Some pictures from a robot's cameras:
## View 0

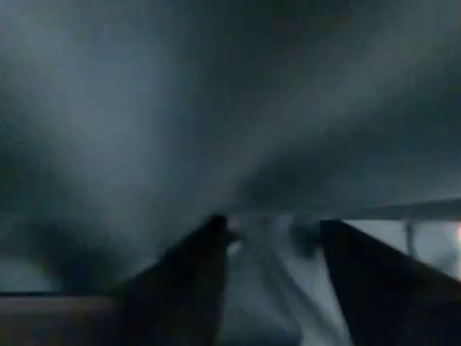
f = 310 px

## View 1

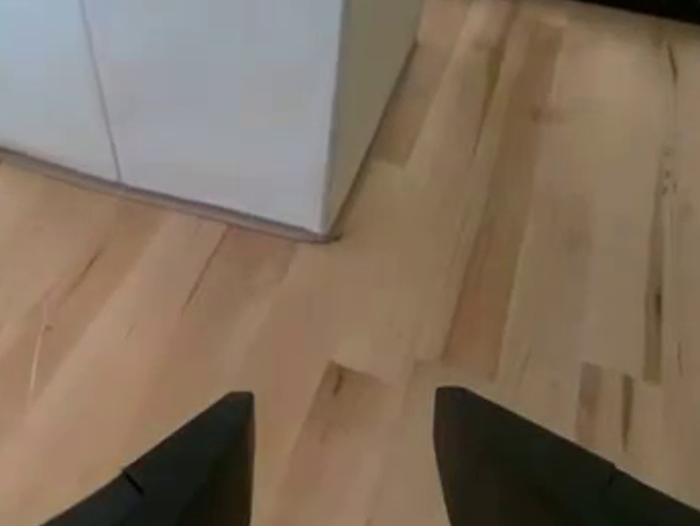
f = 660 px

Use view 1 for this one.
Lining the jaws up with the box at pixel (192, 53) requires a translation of 5.5 cm to the left and 6.0 cm up.
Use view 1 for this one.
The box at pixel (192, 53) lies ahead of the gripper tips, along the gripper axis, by 26.9 cm.
